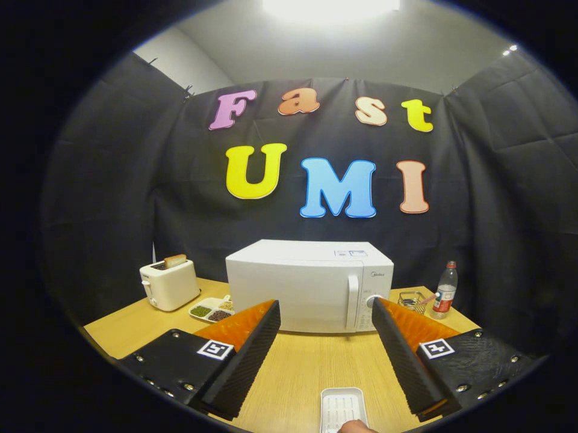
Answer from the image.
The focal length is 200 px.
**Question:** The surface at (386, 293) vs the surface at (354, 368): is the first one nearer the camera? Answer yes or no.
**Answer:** no

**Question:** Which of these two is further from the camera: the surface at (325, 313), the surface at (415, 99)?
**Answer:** the surface at (415, 99)

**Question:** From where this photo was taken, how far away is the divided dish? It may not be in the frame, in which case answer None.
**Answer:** 55.6 cm

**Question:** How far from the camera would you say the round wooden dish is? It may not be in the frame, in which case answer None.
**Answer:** None

